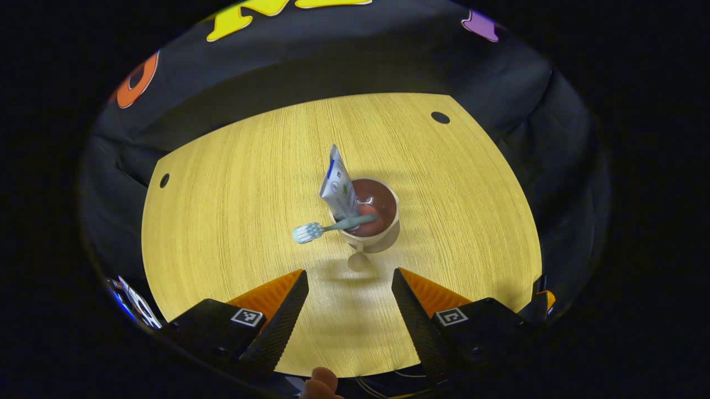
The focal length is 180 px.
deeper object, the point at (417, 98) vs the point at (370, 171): The point at (417, 98).
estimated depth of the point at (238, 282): 0.267 metres.
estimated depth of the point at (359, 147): 0.381 metres.
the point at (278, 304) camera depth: 0.088 metres.
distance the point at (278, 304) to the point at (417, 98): 0.607 metres.
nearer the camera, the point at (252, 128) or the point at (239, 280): The point at (239, 280).
